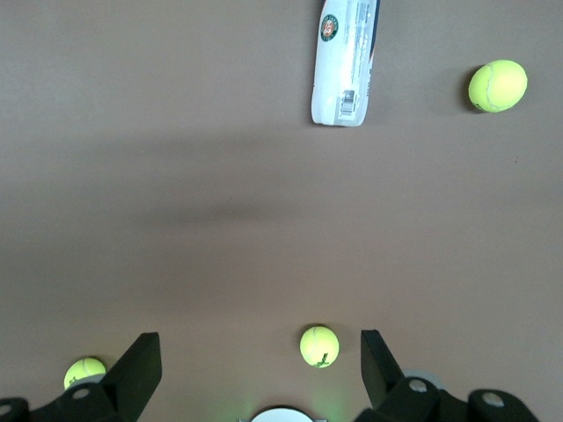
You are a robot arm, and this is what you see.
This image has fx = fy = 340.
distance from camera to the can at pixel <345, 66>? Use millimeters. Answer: That's 416 mm.
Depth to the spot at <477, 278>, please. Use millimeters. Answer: 583 mm, roughly.
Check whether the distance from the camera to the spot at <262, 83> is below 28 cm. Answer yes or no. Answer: no
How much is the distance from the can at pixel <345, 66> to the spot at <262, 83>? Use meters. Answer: Straight line: 0.130 m.
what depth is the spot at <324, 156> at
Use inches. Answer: The camera is 20.6 in from the spot at <324, 156>.
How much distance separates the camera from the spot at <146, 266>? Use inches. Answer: It's roughly 23.4 in from the lens.
